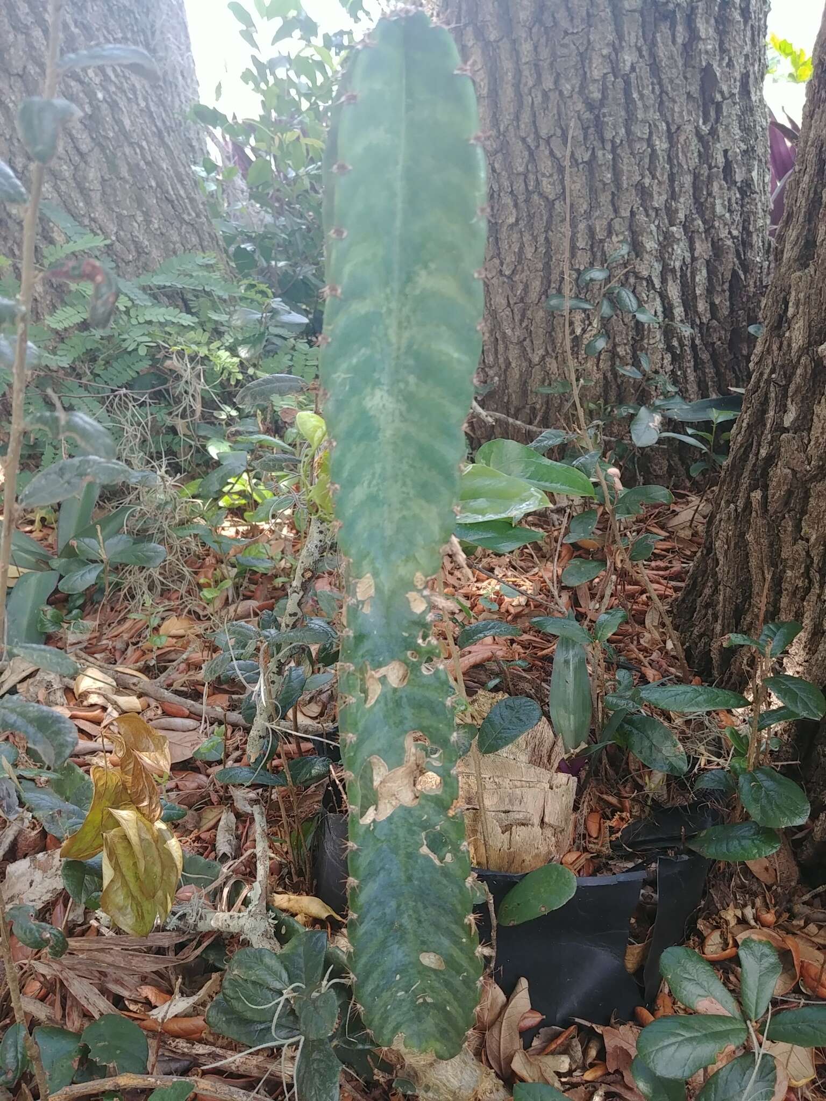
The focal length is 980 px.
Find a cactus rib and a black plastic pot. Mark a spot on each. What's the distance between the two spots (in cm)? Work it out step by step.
Cactus rib: at (406, 511), depth ≈ 51.0 cm
Black plastic pot: at (583, 923), depth ≈ 65.8 cm
Offset across the image ≈ 29.4 cm
Depth offset = 65.8 - 51.0 = 14.8 cm
Total distance = sqrt(offset across the image^2 + depth offset^2) = sqrt(29.4^2 + 14.8^2) = 32.9 cm
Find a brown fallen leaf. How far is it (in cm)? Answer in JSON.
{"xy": [508, 1030], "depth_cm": 66.3}
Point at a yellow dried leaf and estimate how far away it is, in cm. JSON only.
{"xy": [139, 872], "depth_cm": 56.8}
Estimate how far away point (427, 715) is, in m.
0.520
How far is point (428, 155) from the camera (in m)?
0.498
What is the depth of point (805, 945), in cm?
72.8
